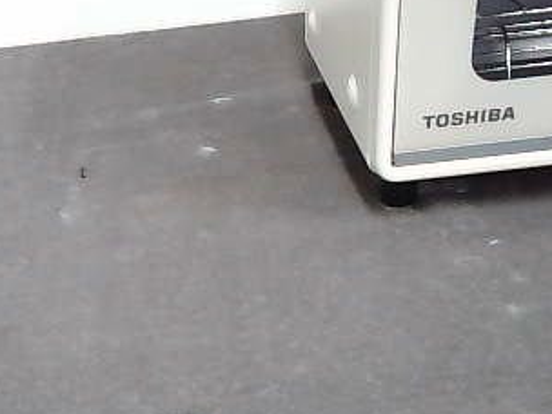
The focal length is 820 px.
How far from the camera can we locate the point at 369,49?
0.394m

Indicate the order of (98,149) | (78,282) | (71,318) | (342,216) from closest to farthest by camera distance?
(71,318) < (78,282) < (342,216) < (98,149)

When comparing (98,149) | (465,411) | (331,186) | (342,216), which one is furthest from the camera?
(98,149)

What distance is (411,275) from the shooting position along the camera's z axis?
0.377 m

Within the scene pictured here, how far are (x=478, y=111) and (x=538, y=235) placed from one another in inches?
2.54

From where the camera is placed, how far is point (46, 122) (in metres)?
0.550

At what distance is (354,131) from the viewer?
438 millimetres

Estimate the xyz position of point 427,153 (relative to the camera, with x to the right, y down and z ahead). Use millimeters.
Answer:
(70, -25, 402)

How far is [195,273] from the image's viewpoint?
383 millimetres

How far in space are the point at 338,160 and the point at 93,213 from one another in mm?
143

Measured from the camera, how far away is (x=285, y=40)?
664 millimetres

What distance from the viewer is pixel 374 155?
15.81 inches

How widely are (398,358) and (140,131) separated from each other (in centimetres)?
26.5

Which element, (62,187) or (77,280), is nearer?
(77,280)

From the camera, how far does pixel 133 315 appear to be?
0.355 m

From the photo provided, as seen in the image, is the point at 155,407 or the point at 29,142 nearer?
the point at 155,407

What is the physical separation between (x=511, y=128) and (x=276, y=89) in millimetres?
212

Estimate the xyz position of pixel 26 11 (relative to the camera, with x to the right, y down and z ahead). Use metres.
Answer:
(-0.208, -0.163, 0.685)

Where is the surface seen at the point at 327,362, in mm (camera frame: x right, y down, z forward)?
(20, 61, 325)

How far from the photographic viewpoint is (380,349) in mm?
331

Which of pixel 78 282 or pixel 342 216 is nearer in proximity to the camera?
pixel 78 282

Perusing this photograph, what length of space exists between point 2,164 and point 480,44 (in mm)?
283

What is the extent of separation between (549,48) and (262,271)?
6.18 inches
